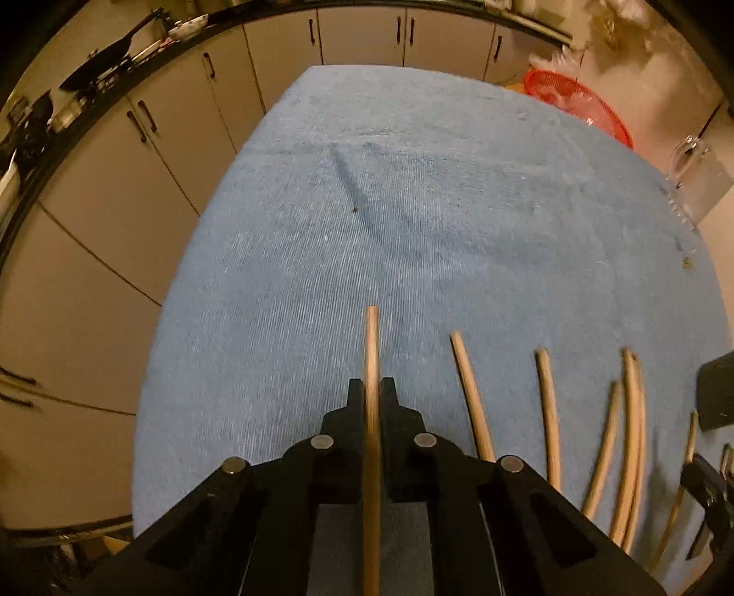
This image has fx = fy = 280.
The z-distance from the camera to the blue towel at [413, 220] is 6.5 inches.
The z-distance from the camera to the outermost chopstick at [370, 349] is 5.1 inches.
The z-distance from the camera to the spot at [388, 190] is 6.9 inches.
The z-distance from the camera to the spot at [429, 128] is 8.1 inches.
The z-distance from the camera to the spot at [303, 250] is 6.2 inches.
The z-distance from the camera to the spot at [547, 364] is 5.1 inches.
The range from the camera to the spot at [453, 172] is 7.2 inches.
